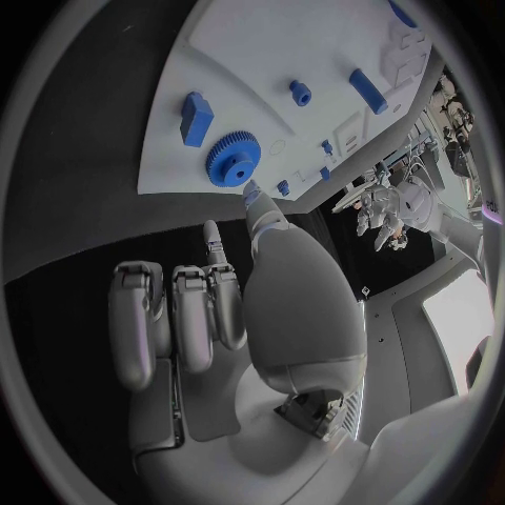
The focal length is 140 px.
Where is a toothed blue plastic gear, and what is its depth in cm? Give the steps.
Position in the image: (236, 157)
Edges: (233, 133), (233, 186)
Size in the image = 186 - 133 = 53 px
Real size: about 4.5 cm
Distance from the camera = focal length * real size / size in the image = 140 * 4.5 / 53 = 11.9 cm
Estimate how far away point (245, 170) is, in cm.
13.6
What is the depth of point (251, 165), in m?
0.134
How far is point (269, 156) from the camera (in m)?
0.168
